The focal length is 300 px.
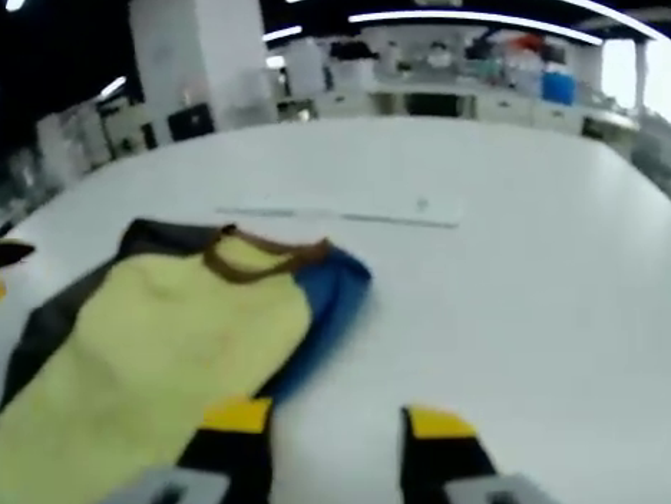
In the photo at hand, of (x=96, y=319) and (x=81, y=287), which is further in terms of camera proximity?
(x=81, y=287)

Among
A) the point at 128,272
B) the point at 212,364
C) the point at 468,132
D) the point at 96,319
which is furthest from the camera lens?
the point at 468,132

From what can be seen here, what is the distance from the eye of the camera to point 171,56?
82.63 inches

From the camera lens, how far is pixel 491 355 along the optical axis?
0.493ft

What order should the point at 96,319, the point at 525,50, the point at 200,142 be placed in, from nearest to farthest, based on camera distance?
the point at 96,319
the point at 200,142
the point at 525,50

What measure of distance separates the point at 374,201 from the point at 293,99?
2.241 m

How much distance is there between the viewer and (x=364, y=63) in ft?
6.647

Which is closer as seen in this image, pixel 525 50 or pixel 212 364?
pixel 212 364

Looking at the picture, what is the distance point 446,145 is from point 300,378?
0.494 metres

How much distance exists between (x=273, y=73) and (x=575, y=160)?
2.475 metres

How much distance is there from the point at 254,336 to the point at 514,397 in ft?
0.515

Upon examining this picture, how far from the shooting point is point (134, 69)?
2261 millimetres

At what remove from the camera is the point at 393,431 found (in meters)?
0.124

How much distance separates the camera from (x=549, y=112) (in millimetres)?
1533

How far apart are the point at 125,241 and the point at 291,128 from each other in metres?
0.666

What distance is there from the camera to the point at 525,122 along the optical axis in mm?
1652

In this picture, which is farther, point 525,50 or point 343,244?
point 525,50

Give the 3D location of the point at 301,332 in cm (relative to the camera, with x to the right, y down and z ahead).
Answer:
(-2.0, 4.7, 17.1)

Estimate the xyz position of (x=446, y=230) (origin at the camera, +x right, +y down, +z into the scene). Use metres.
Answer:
(0.104, -0.021, 0.268)

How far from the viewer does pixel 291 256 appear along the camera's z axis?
9.77 inches

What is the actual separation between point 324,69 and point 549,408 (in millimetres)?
2466

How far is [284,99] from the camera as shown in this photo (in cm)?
223.2

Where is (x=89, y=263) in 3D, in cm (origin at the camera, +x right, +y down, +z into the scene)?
(-34.7, 1.1, 32.1)
